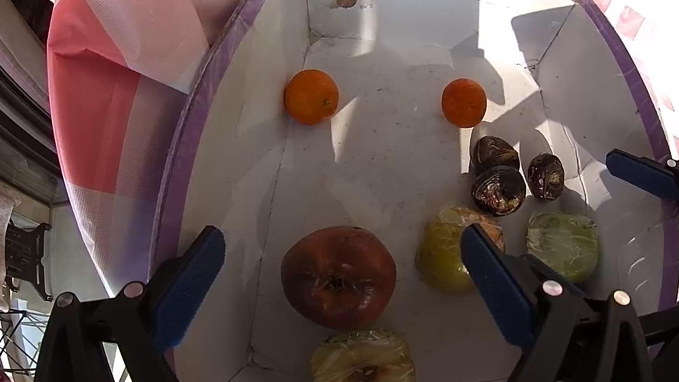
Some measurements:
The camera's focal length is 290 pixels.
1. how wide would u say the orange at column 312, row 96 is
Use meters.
Approx. 0.041 m.
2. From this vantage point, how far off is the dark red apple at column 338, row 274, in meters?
Approx. 0.136 m.
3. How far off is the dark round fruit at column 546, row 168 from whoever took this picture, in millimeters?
Approx. 185 mm.
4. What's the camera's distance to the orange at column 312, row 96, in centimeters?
Approx. 20.2 cm.
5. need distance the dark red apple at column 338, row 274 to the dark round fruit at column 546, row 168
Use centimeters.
Approx. 17.5 cm.
